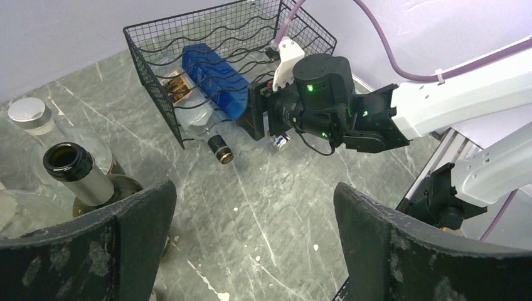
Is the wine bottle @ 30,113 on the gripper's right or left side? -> I'm going with left.
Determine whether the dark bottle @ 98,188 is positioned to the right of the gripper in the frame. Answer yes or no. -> no
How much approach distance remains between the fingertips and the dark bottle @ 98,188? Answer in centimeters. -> It's 4.1 centimeters.
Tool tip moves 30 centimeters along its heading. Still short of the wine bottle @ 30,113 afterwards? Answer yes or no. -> no
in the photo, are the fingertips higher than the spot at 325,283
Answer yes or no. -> Yes.
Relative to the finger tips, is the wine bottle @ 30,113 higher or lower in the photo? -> In the photo, the wine bottle @ 30,113 appears higher than the finger tips.
